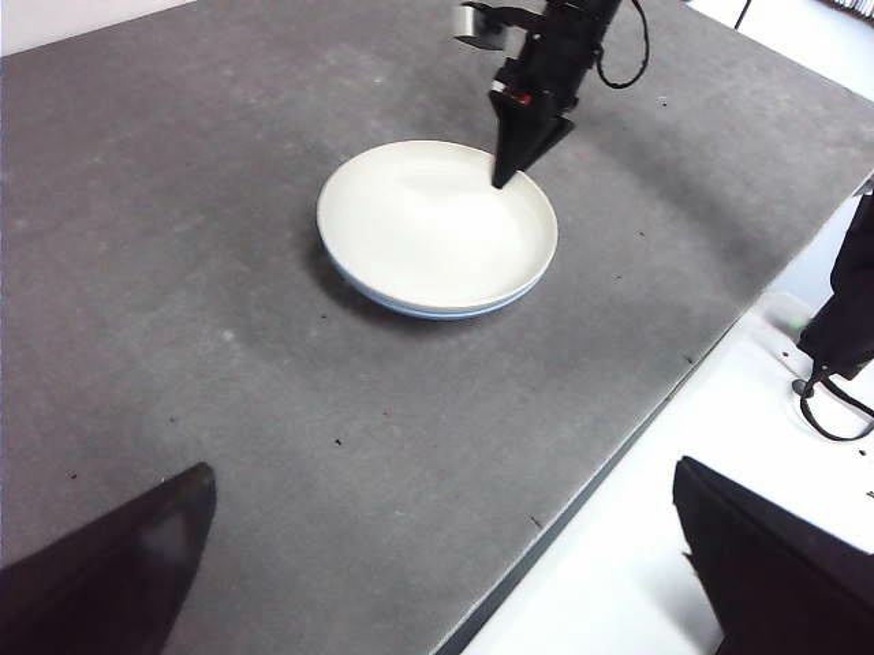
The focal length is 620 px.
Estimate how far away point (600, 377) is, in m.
0.542
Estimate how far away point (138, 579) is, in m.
0.097
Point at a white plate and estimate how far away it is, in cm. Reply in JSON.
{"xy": [417, 225], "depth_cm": 58.7}
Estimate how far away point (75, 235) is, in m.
0.562
